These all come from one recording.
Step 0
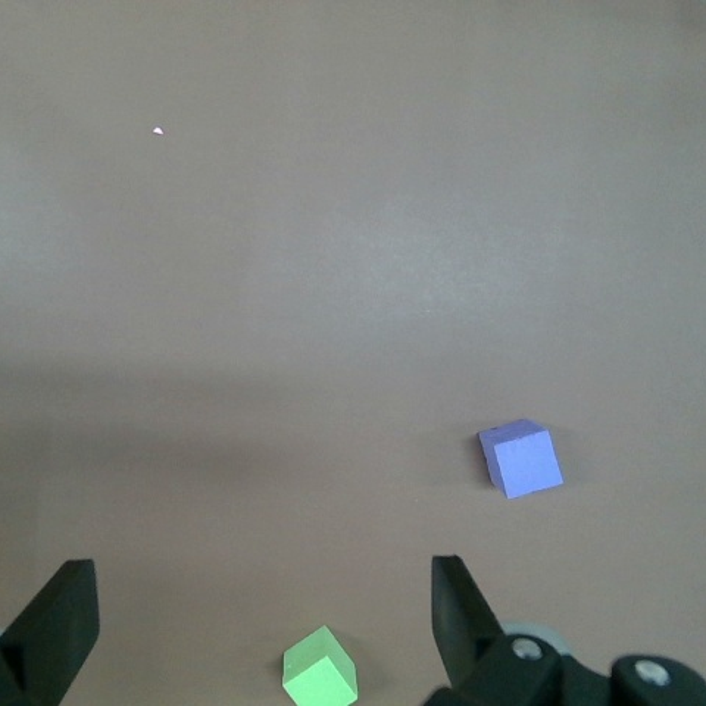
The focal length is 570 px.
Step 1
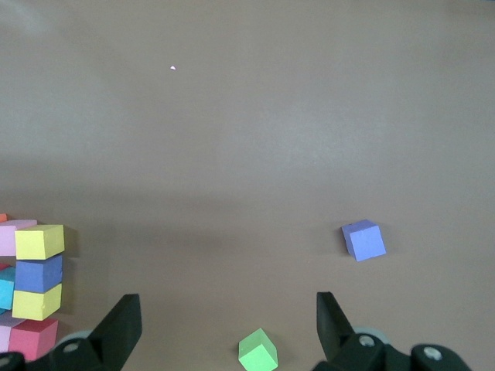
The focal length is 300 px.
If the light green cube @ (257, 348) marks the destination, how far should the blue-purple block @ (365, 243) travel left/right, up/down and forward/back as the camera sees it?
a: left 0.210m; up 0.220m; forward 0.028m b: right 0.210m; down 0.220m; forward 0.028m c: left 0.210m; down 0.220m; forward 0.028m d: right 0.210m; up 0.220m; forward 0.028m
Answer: c
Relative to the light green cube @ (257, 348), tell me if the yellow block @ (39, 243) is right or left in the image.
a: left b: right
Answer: a
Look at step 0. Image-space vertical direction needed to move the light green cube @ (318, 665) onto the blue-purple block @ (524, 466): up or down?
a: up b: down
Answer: a
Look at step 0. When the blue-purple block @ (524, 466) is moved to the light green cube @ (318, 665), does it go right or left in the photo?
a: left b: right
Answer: a
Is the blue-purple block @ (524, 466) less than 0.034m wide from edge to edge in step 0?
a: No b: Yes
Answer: a
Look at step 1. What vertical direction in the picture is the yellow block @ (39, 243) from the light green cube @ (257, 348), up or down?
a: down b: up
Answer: b
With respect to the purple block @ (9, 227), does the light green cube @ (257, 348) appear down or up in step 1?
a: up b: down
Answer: b
